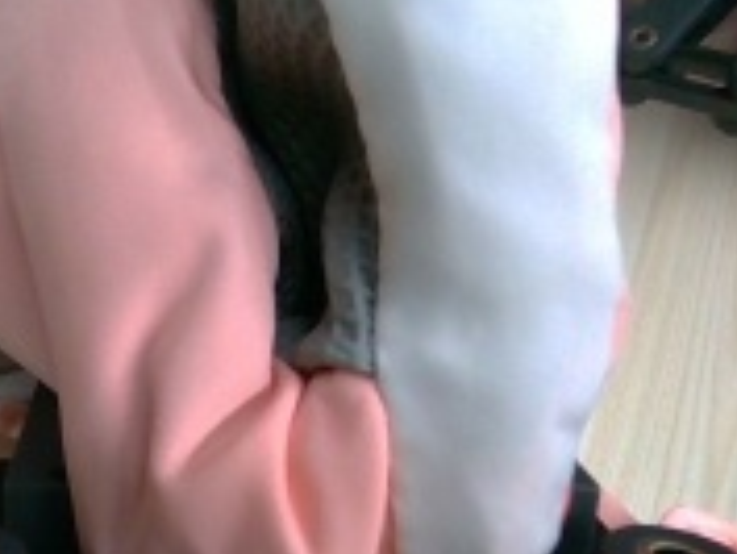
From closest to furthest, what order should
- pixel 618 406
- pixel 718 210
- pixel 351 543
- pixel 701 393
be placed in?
pixel 351 543 < pixel 618 406 < pixel 701 393 < pixel 718 210

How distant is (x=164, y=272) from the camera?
2.67 inches

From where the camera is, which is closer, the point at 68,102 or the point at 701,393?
the point at 68,102

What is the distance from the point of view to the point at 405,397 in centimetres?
6.9

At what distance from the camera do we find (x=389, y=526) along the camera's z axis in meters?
0.070

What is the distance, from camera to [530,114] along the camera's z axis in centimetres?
6.6

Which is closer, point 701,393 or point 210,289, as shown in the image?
point 210,289

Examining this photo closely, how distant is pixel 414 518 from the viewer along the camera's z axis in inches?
2.75

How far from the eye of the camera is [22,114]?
68 mm

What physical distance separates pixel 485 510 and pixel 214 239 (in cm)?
2.9

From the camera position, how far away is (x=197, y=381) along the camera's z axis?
67mm

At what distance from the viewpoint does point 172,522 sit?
0.217ft

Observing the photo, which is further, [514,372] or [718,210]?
[718,210]

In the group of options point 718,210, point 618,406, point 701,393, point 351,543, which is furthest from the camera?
point 718,210

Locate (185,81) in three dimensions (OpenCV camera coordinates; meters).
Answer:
(-0.014, -0.015, 0.069)

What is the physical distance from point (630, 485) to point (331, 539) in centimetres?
16.6

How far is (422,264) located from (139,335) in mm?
22

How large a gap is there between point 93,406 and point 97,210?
0.050 feet

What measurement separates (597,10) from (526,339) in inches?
0.90

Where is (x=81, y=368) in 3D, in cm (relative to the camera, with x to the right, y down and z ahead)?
(-2.2, 0.7, 6.7)

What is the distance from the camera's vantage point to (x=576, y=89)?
0.067 meters

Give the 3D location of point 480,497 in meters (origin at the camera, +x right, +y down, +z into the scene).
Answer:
(0.008, 0.017, 0.070)

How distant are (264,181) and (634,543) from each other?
0.042 metres
